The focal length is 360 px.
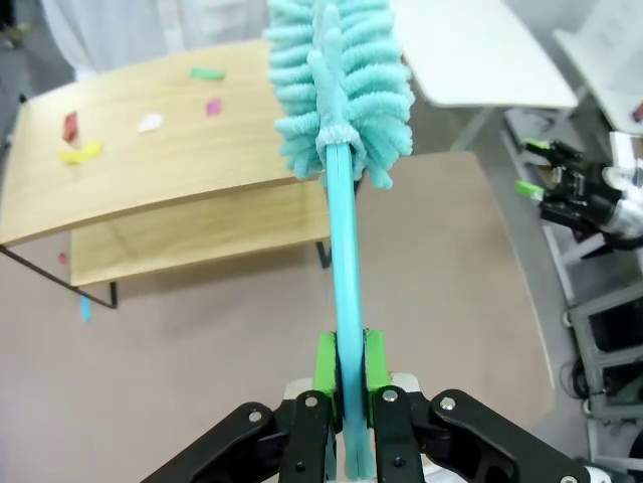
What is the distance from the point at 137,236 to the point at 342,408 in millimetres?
445

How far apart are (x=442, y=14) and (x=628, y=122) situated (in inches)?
37.75

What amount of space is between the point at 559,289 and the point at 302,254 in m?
1.723

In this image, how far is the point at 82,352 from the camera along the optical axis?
1.803ft

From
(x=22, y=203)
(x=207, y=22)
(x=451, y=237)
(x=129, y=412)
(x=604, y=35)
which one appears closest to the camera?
(x=22, y=203)

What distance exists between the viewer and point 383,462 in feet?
0.248

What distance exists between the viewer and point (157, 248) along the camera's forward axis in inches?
18.47

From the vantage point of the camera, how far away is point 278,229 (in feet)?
1.629

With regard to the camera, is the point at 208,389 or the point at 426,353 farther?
the point at 426,353

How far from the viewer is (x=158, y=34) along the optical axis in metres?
0.471

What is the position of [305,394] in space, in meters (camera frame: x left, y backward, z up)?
(0.006, -0.105, -0.045)

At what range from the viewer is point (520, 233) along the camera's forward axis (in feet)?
5.939

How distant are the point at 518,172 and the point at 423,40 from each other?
133.6cm

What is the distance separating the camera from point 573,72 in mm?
1695

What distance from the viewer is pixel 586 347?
146.5cm

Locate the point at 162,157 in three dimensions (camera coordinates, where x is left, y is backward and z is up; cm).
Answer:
(15.5, -31.6, 8.5)

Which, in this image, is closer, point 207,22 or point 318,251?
point 207,22

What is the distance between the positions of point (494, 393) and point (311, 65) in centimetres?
68.6

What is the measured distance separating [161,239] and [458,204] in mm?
579

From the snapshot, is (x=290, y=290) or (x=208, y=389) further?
(x=290, y=290)

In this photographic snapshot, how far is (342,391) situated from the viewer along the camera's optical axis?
5.08 inches

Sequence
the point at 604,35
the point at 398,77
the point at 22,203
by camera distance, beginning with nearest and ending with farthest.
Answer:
the point at 398,77 < the point at 22,203 < the point at 604,35

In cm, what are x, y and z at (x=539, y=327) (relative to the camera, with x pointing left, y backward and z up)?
(-45.1, -66.8, -16.9)
